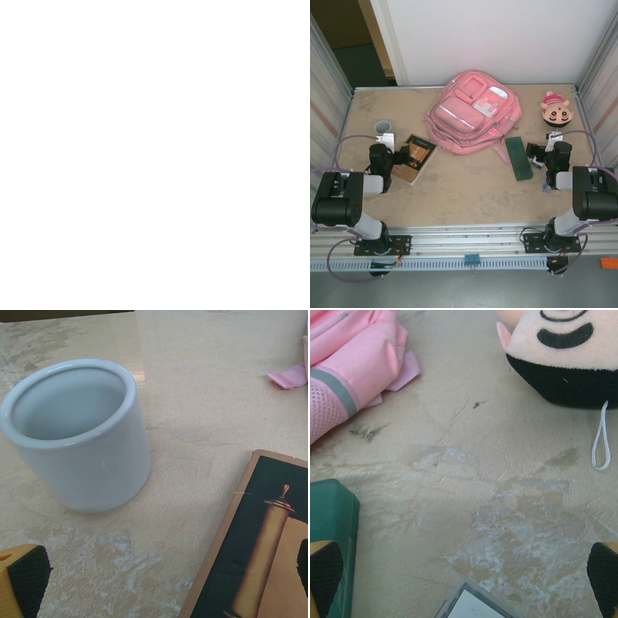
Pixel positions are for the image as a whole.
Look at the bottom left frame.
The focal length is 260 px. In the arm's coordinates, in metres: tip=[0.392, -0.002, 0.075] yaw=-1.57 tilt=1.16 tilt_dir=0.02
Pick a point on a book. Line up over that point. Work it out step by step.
Book: pixel (289, 545)
Where the gripper would land: (180, 597)
Offset right in the picture ≈ 0.061 m
Offset up in the picture ≈ 0.022 m
Picture right, in the arm's axes = (cos(yaw), sin(yaw)) = (cos(-1.57), sin(-1.57)) = (0.001, -1.000)
Picture up, in the arm's axes = (-sin(yaw), cos(yaw)) = (1.000, 0.001)
Move = offset right * picture right + offset up * picture up = 0.061 * (0.001, -1.000) + 0.022 * (1.000, 0.001) = (0.022, -0.061) m
Goal = tip + move = (0.392, -0.002) + (0.022, -0.061) = (0.414, -0.063) m
Length of the move = sqrt(0.022^2 + (-0.061)^2) = 0.065 m
Lined up before moving (within 0.02 m)? 0.065 >= 0.02, so no
